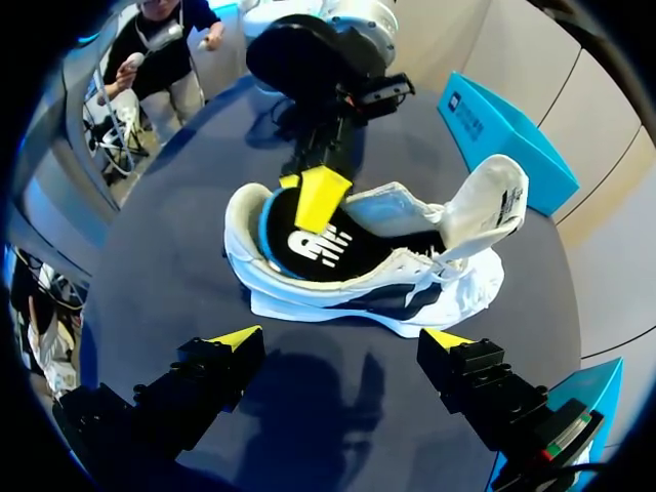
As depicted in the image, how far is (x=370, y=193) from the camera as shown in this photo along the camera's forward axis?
0.154 meters

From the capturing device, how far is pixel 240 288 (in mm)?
207

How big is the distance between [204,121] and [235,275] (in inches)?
15.40

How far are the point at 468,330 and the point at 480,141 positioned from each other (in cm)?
35.5

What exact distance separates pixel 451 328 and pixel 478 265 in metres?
0.085

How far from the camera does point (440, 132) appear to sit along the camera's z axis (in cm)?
42.4

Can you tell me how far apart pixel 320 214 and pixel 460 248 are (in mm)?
86

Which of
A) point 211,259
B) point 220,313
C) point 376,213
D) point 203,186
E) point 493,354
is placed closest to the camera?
point 493,354

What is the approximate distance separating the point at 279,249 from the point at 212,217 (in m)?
0.176

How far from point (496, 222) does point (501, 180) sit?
0.029 m

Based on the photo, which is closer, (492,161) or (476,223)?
(492,161)

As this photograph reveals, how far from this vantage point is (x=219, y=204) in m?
0.250

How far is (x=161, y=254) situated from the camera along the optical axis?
205mm

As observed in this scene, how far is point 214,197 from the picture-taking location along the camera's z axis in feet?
0.834

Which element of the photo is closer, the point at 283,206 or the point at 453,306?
the point at 283,206

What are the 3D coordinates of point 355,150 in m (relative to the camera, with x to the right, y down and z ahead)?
(0.022, -0.171, 0.333)

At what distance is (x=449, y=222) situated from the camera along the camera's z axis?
0.155 metres

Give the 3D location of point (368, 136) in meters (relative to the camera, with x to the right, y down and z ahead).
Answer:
(0.049, -0.215, 0.359)

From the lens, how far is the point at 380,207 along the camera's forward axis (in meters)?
0.161

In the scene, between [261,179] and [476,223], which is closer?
[476,223]

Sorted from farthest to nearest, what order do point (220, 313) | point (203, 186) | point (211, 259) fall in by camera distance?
point (203, 186)
point (211, 259)
point (220, 313)

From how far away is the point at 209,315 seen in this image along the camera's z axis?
0.188 meters

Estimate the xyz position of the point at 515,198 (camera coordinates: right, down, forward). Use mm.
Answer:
(99, -31, 91)
